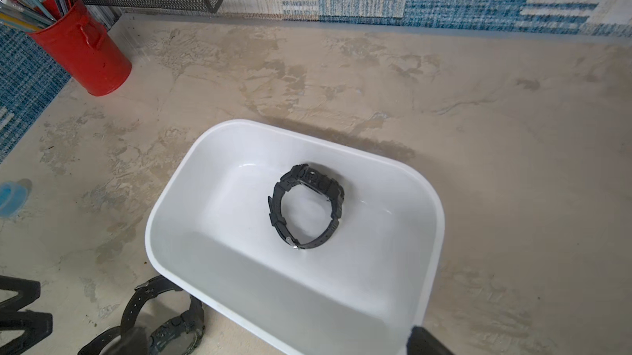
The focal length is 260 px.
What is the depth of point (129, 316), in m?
0.261
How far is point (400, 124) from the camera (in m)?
0.318
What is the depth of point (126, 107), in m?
0.449
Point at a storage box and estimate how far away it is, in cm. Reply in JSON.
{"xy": [168, 215], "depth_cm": 27.8}
